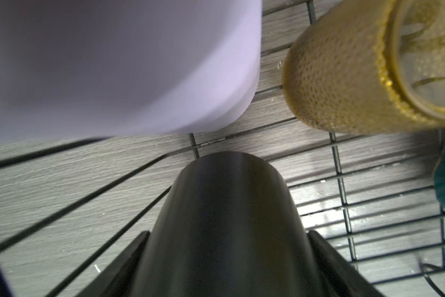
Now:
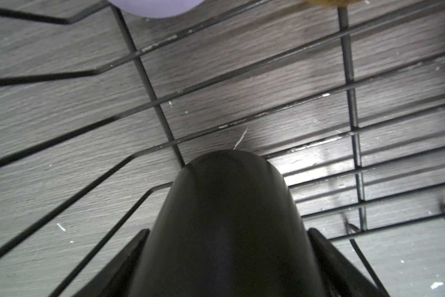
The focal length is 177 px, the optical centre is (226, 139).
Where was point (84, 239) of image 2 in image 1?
hidden
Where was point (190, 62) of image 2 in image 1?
[226, 146]
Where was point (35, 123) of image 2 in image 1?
[100, 180]
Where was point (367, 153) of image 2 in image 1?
[356, 218]
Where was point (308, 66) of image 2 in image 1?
[309, 154]
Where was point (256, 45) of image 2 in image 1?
[273, 138]
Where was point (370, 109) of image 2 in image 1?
[355, 186]
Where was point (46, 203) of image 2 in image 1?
[90, 246]
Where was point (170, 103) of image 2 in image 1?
hidden
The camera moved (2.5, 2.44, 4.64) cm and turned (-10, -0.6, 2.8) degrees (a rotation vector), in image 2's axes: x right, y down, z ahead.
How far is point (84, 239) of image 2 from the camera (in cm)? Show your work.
Match in image 1: hidden, so can't triangulate
Depth ≈ 17.4 cm
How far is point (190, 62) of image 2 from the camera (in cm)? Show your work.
Match in image 1: (226, 146)
Lens distortion: small, but non-square pixels can throw off triangulation
Depth ≈ 11.6 cm
